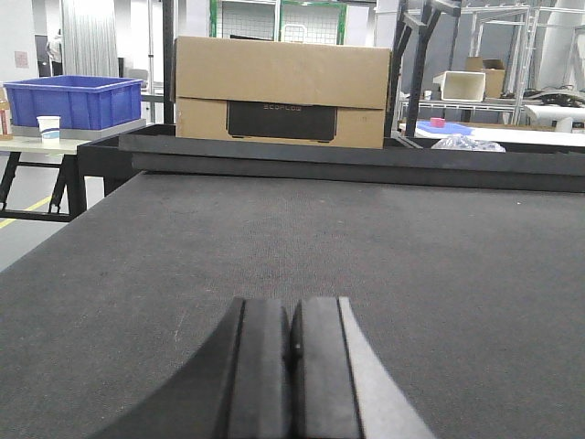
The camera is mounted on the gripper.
> Estimate the camera's range to the blue bin @ (75, 101). Reply in plain English.
The depth is 144 cm.
> Estimate the cardboard box @ (282, 91)'s real width, not how big it looks in the image. Reply in plain English.
Best guess: 21 cm.
> Looking at this picture, how long is the cardboard box @ (282, 91)? Reply in plain English.
44 cm.
